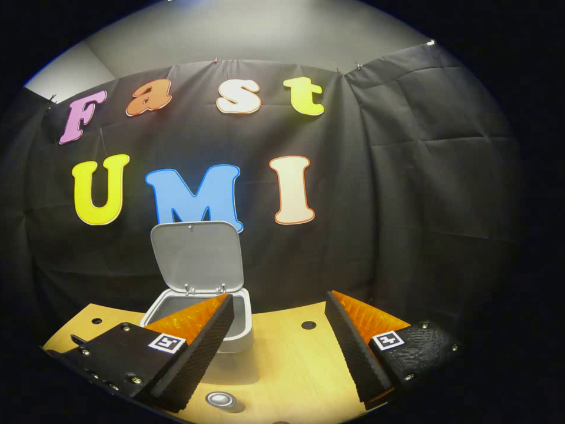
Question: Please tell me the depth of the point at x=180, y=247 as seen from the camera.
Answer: The depth is 356 millimeters.

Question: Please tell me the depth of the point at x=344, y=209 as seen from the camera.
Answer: The depth is 790 millimeters.

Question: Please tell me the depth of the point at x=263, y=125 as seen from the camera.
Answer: The depth is 699 millimeters.

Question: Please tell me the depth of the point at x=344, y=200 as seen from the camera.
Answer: The depth is 790 millimeters.

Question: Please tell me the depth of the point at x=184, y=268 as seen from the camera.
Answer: The depth is 370 millimeters.

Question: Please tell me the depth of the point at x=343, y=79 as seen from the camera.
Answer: The depth is 810 millimeters.

